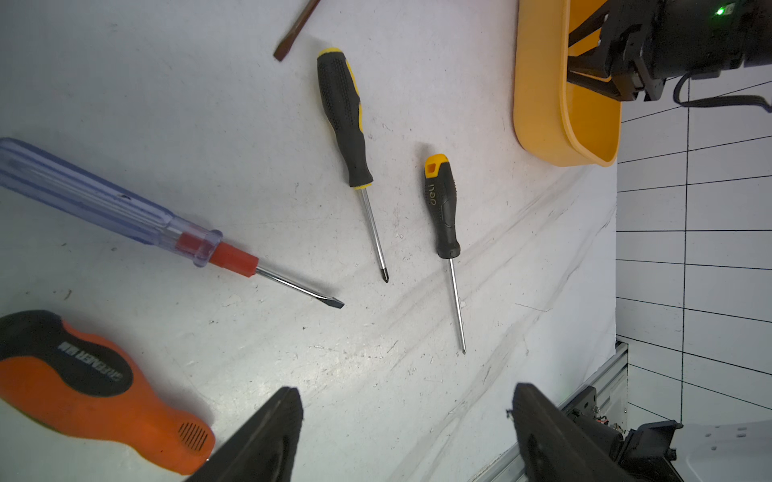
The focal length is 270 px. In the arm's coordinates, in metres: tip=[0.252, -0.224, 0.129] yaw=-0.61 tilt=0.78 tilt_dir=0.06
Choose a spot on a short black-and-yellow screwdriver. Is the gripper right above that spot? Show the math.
Short black-and-yellow screwdriver: at (339, 91)
Where the gripper would land: (295, 319)
Offset right in the picture ≈ 0.019 m
Offset up in the picture ≈ 0.138 m
Picture right, in the arm's axes = (cos(yaw), sin(yaw)) = (cos(-0.61), sin(-0.61)) = (0.820, -0.573)
Picture up, in the arm's axes = (-sin(yaw), cos(yaw)) = (0.573, 0.820)
Move = offset right × picture right + offset up × picture up = 0.019 × (0.820, -0.573) + 0.138 × (0.573, 0.820) = (0.095, 0.102) m
Goal = tip + move = (0.252, -0.224) + (0.095, 0.102) = (0.347, -0.122) m
Distance to move = √(0.095² + 0.102²) = 0.139 m
Lined up (within 0.02 m)? 0.139 ≥ 0.02, so no
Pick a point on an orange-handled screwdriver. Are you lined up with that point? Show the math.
Orange-handled screwdriver: at (108, 399)
Where the gripper would land: (295, 319)
Offset right in the picture ≈ -0.085 m
Offset up in the picture ≈ -0.012 m
Picture right, in the arm's axes = (cos(yaw), sin(yaw)) = (cos(-0.61), sin(-0.61)) = (0.820, -0.573)
Picture up, in the arm's axes = (-sin(yaw), cos(yaw)) = (0.573, 0.820)
Move = offset right × picture right + offset up × picture up = -0.085 × (0.820, -0.573) + (-0.012) × (0.573, 0.820) = (-0.077, 0.039) m
Goal = tip + move = (0.252, -0.224) + (-0.077, 0.039) = (0.175, -0.185) m
Distance to move = √((-0.077)² + 0.039²) = 0.086 m
Lined up (within 0.02 m)? 0.086 ≥ 0.02, so no
